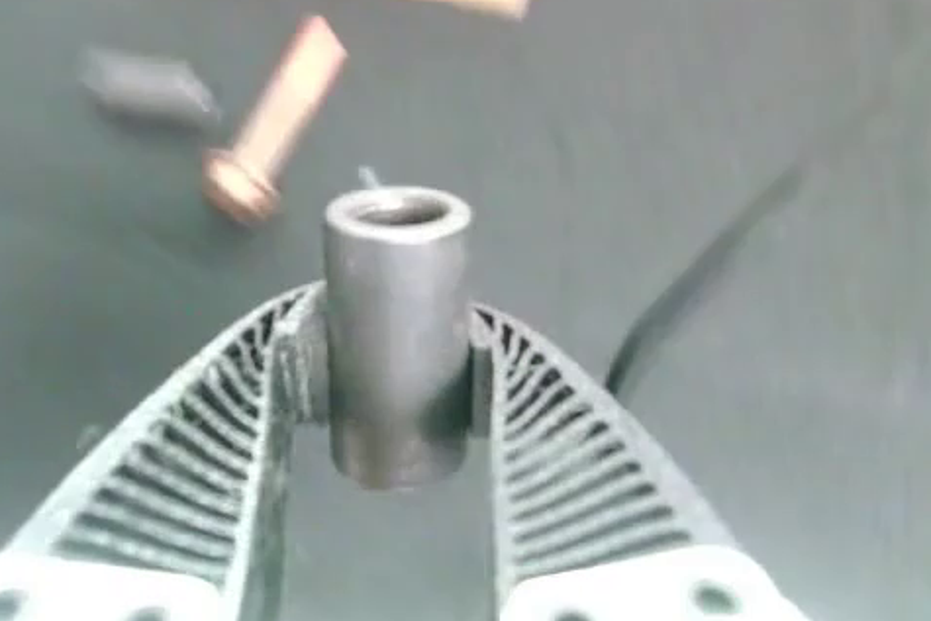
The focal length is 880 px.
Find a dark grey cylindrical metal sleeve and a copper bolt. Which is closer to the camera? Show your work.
Dark grey cylindrical metal sleeve: at (396, 257), depth ~ 10.5 cm
Copper bolt: at (240, 171), depth ~ 28.3 cm
Comparison: 10.5 < 28.3
Closer to the camera: dark grey cylindrical metal sleeve
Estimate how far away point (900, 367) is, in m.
0.263
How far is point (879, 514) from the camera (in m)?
0.243
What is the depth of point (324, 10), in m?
0.324
